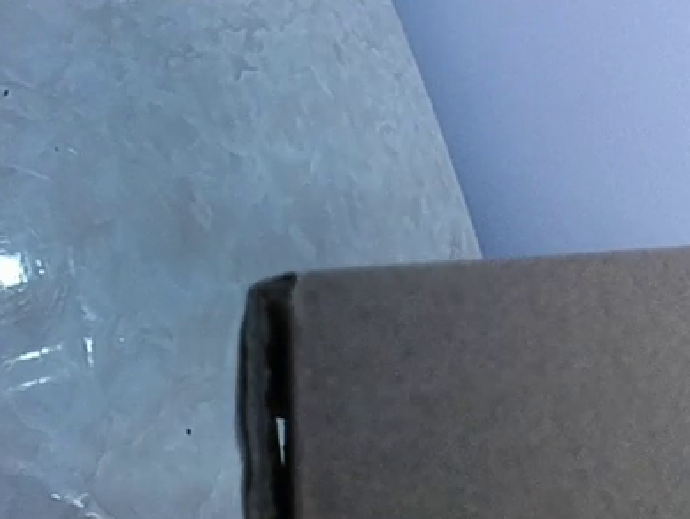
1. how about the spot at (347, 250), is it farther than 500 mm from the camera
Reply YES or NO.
NO.
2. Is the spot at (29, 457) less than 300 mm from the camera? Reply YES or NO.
YES.
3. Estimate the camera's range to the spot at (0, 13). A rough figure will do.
Around 210 mm.
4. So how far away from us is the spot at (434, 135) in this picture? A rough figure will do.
Around 603 mm.
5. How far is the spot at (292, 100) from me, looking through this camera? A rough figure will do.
Around 387 mm.
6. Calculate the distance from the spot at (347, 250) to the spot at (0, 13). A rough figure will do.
Around 248 mm.
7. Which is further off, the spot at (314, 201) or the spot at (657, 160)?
The spot at (657, 160).
